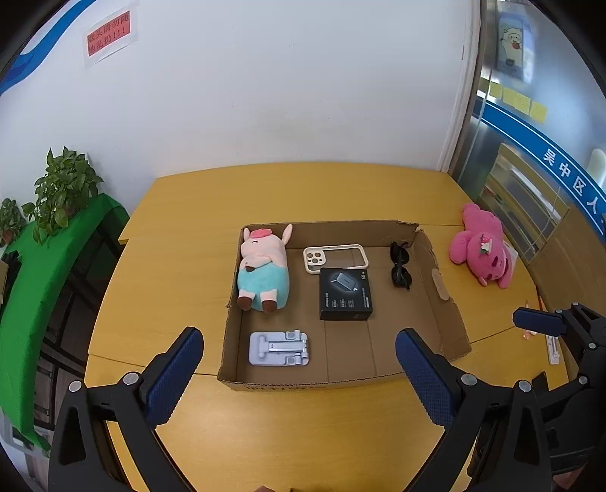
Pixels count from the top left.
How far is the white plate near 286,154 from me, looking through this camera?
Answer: I can't find the white plate in this picture.
Camera-to-cardboard box near 443,298 range?
Answer: 0.405 meters
I'd like the distance from the camera to the spot at 376,258.
Answer: 0.558 meters
